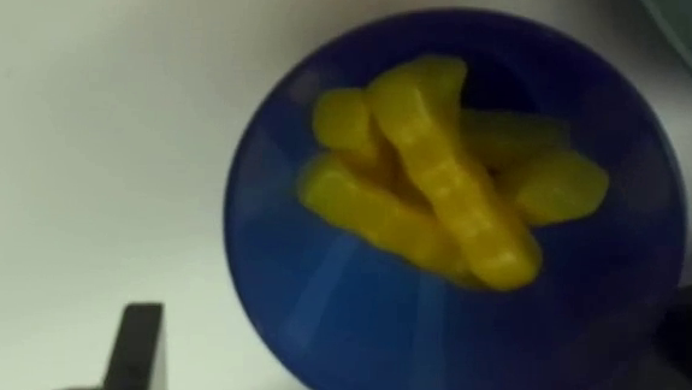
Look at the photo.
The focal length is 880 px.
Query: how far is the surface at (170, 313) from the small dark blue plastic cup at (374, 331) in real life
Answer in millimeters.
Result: around 108 millimeters
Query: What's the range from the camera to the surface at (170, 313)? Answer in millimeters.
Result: around 256 millimeters
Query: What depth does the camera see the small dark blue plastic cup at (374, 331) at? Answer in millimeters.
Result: around 164 millimeters
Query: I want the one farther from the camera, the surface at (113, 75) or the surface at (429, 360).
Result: the surface at (113, 75)
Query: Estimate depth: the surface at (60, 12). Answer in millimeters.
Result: around 231 millimeters
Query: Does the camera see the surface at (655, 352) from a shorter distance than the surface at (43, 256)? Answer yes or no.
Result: yes
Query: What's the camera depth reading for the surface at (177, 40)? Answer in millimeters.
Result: around 230 millimeters
